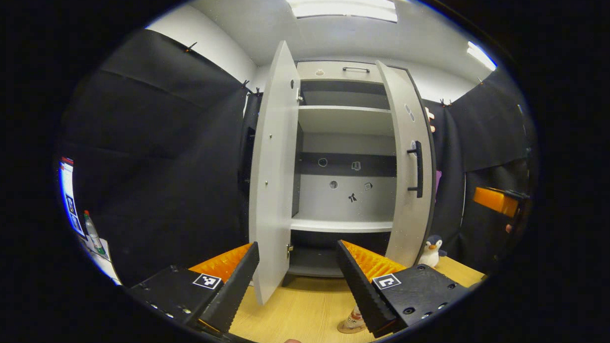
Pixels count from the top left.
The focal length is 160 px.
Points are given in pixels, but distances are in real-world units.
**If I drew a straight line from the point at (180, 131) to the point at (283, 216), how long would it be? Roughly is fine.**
around 72 cm

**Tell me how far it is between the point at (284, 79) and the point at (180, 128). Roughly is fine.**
around 64 cm

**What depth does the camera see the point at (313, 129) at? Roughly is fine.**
around 67 cm

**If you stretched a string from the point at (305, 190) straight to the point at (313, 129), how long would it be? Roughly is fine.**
around 31 cm

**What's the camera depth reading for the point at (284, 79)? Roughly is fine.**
around 32 cm

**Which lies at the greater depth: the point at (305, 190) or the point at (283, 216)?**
the point at (305, 190)

